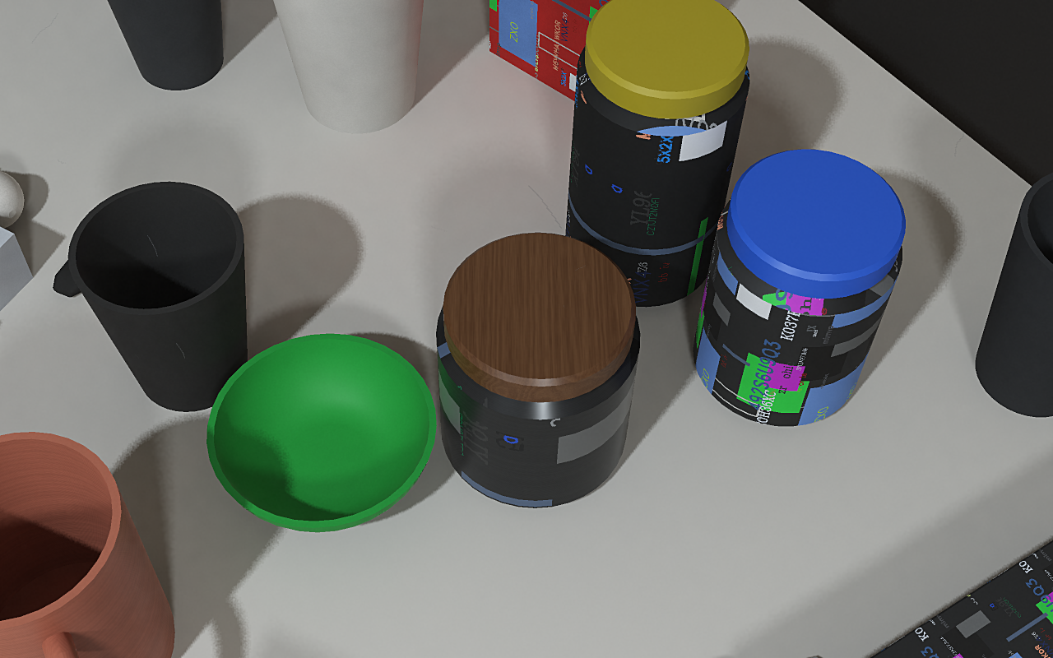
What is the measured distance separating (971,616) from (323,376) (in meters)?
0.289

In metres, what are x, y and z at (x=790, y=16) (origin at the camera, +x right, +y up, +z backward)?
(0.151, 0.178, -0.784)

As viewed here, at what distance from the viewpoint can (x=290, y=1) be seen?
0.647 meters

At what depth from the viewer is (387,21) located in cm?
65.8

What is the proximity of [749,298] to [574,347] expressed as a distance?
3.16 inches

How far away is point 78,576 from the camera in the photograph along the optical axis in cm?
56.6

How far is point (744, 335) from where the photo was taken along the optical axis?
1.885 feet

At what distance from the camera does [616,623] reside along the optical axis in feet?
1.846

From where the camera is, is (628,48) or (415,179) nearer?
(628,48)

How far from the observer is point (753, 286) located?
55.3cm

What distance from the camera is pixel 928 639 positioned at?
52.0 centimetres

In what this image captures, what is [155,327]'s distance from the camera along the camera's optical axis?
1.809 feet

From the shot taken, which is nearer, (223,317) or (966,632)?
(966,632)

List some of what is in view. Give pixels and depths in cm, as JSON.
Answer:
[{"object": "jar", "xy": [797, 285], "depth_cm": 53.9}, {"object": "bowl", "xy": [322, 432], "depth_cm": 60.9}]

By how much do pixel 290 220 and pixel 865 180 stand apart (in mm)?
284

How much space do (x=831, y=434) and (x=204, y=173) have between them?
33.8 centimetres

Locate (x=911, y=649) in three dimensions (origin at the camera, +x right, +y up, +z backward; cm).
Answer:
(14.5, -12.0, -51.7)

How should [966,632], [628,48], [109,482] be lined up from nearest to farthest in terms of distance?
1. [109,482]
2. [966,632]
3. [628,48]
